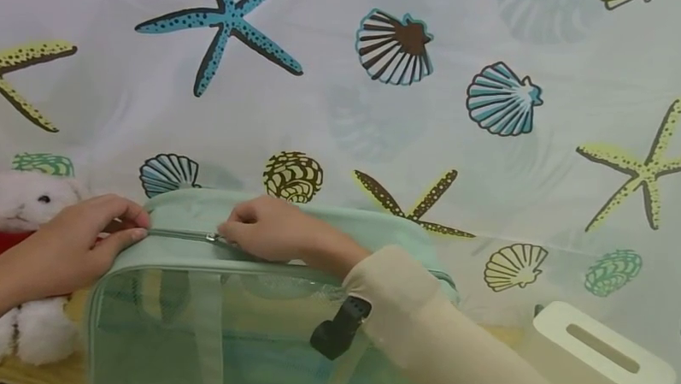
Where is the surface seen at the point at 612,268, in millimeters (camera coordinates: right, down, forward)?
(417, 129, 688)

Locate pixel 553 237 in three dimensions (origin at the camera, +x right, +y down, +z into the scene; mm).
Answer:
(316, 75, 667)

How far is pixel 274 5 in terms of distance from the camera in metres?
0.50

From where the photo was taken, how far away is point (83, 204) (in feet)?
1.32

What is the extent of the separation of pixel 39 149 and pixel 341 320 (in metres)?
0.53

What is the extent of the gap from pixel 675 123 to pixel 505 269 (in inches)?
12.67

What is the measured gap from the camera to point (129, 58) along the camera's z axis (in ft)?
1.79

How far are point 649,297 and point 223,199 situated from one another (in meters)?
0.67

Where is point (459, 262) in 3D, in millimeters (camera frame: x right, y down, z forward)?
(185, 121, 706)

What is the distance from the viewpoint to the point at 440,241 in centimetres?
68.4

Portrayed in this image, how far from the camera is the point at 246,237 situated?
0.40 m

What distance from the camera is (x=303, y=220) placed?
40.1 cm

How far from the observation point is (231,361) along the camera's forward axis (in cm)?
53.5

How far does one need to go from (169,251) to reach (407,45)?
1.175 ft

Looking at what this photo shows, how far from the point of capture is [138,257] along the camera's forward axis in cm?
43.0

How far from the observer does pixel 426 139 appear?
0.59m

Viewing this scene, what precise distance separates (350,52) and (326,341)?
0.35m
